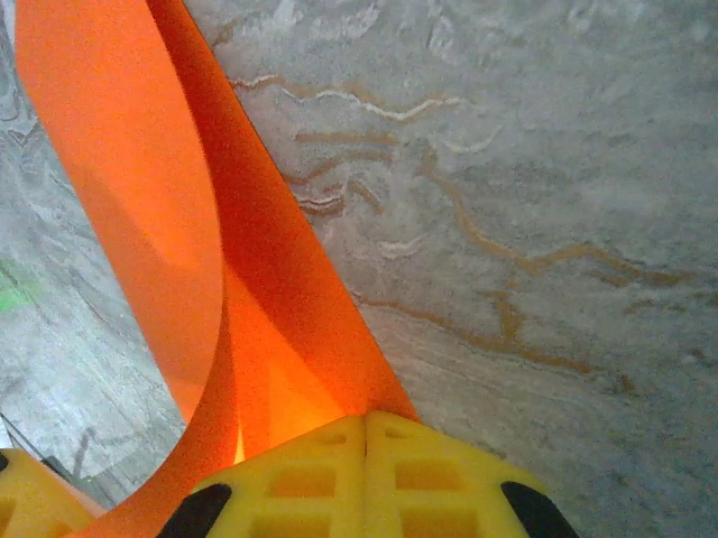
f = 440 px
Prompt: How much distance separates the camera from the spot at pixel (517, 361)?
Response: 6.7 cm.

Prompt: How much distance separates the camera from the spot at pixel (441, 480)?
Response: 7.2 cm.

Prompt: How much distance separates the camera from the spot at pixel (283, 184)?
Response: 8.8 cm.

